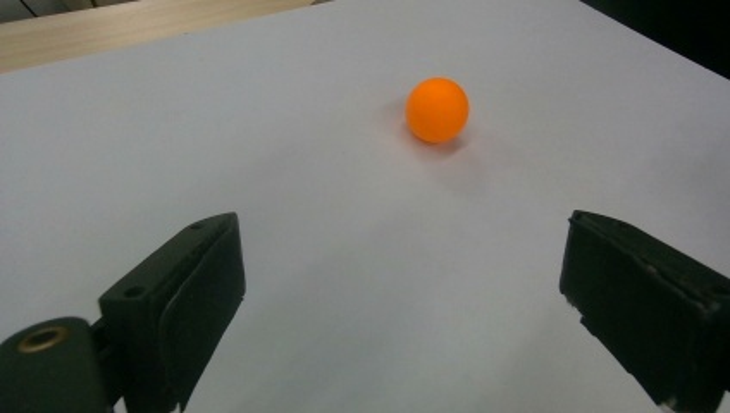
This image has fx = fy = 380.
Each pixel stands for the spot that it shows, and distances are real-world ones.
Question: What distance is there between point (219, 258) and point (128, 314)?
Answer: roughly 0.023 m

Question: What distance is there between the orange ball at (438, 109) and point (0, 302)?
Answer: roughly 0.229 m

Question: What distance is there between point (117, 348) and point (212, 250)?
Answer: roughly 0.025 m

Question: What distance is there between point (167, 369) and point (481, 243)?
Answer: roughly 0.172 m

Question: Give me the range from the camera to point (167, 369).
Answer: Approximately 0.064 m.

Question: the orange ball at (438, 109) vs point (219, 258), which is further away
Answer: The orange ball at (438, 109), it's more distant.

